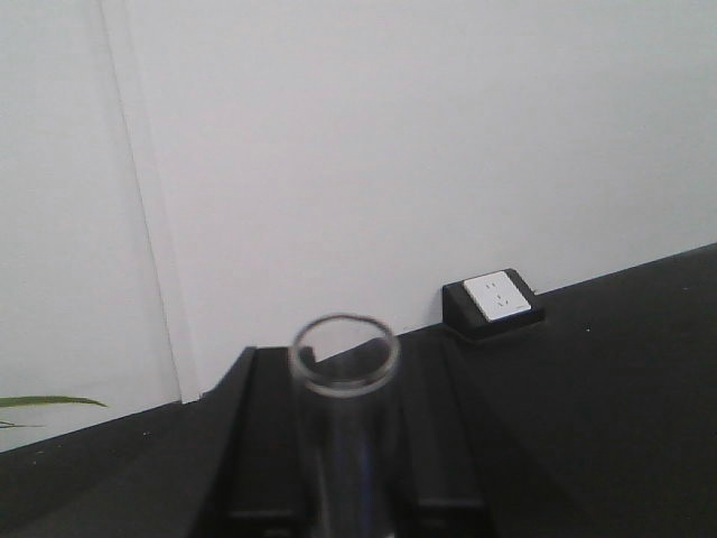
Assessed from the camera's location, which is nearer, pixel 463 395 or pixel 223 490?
pixel 223 490

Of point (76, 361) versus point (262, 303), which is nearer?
point (76, 361)

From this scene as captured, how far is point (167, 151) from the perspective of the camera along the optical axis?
716 millimetres

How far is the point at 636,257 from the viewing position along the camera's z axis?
1.13 m

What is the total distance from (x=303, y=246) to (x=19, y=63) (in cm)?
41.8

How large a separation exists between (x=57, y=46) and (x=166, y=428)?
1.615ft

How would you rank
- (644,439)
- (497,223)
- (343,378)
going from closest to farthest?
(343,378), (644,439), (497,223)

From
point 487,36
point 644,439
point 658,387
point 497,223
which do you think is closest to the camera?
point 644,439

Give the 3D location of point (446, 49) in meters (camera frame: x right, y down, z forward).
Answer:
(0.153, -0.299, 0.848)

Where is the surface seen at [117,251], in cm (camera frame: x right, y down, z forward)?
(-29.7, 0.8, 71.9)

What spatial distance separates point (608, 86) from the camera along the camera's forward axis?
993 mm

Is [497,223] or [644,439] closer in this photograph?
[644,439]

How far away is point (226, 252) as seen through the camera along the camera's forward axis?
78.1 cm

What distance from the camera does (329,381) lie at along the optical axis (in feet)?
0.30

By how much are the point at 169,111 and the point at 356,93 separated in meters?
0.26

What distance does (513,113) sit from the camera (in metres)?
0.93

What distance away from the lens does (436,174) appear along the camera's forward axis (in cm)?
89.1

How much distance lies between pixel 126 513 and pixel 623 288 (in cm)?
110.7

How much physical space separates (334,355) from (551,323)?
2.942ft

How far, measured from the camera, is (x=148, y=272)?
0.74 m

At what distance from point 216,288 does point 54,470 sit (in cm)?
29.3

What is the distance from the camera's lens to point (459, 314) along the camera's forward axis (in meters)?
0.92

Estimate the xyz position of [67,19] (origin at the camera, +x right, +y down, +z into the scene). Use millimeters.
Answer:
(-319, -259, 638)
